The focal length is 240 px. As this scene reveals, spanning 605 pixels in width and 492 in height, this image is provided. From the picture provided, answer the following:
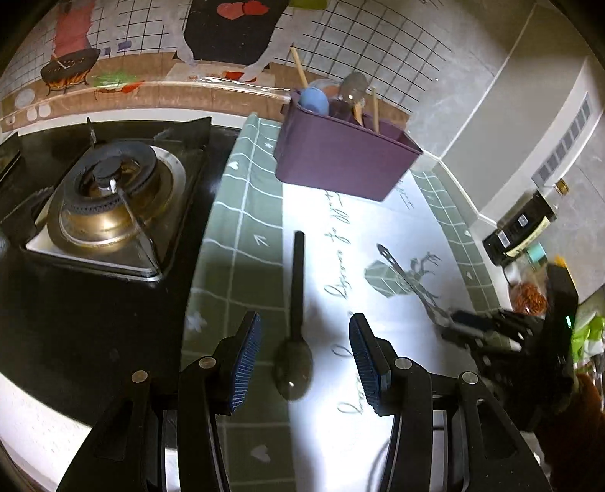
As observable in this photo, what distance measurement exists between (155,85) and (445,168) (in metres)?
0.663

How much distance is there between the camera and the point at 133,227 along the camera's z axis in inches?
7.17

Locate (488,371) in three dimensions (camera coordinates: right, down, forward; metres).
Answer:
(0.168, 0.110, 0.140)

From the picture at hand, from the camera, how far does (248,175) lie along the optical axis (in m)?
0.267

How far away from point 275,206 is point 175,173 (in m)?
0.127

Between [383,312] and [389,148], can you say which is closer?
[383,312]

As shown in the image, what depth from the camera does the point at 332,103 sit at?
0.936 ft

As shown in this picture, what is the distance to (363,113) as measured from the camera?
302 millimetres

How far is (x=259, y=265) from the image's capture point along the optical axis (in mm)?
212

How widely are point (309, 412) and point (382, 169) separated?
298 mm

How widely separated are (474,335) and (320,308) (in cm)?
17.5

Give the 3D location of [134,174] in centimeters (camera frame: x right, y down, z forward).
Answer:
(-17.1, -7.5, 18.9)

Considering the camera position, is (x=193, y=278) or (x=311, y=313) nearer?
(x=193, y=278)

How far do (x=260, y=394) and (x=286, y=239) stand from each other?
0.153m

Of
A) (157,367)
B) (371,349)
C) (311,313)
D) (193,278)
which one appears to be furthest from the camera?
(311,313)

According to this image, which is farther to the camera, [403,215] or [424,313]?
[403,215]

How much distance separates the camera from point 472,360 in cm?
22.7

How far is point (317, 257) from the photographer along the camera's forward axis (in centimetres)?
24.5

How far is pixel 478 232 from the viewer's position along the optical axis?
41.8cm

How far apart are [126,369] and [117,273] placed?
81 millimetres

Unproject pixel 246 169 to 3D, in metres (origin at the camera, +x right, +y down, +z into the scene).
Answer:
(-0.068, -0.093, 0.271)

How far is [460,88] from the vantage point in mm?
344

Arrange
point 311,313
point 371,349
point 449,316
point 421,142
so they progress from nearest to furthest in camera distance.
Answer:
point 371,349 → point 311,313 → point 449,316 → point 421,142
